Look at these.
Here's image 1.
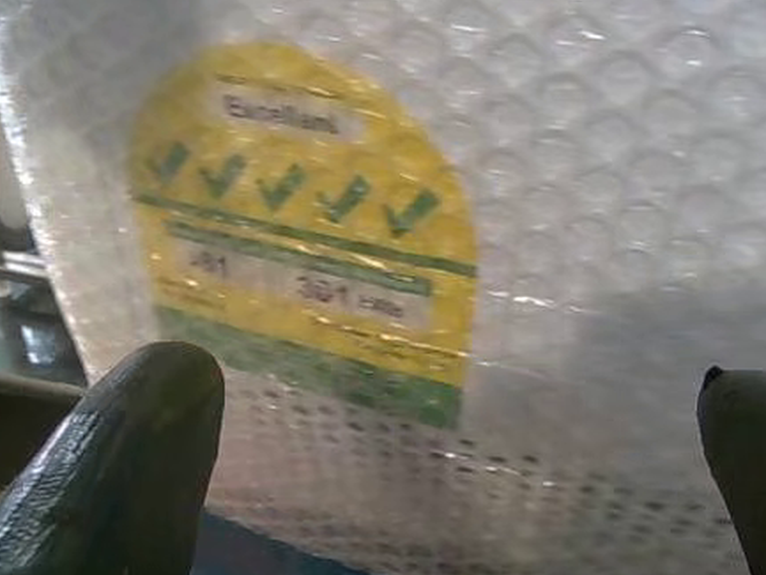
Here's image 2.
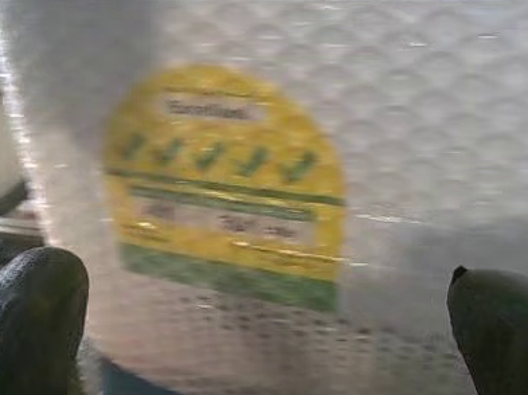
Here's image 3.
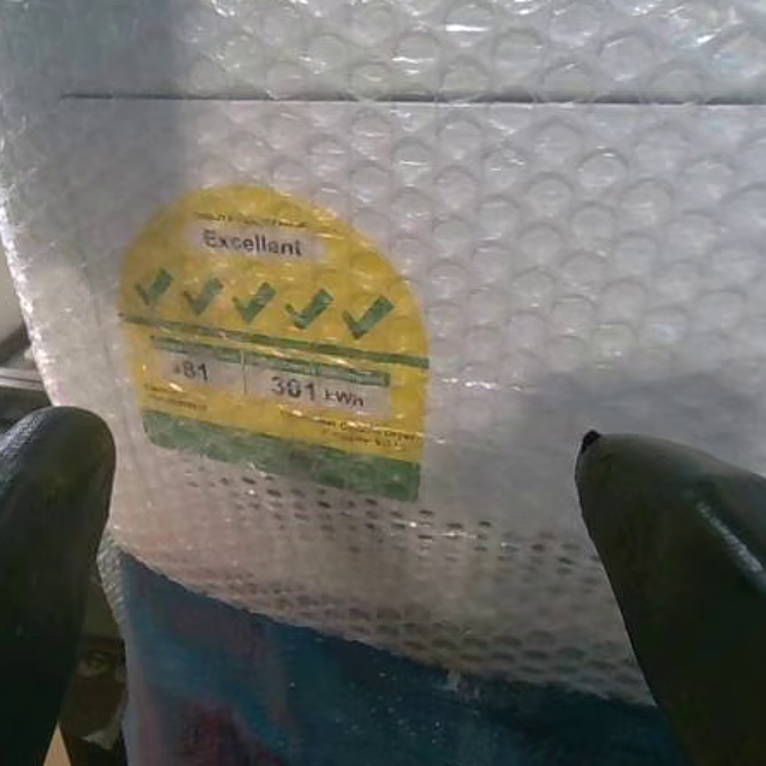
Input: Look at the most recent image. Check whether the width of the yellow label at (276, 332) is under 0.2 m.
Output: Yes
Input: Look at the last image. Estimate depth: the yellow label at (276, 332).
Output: 0.172 m
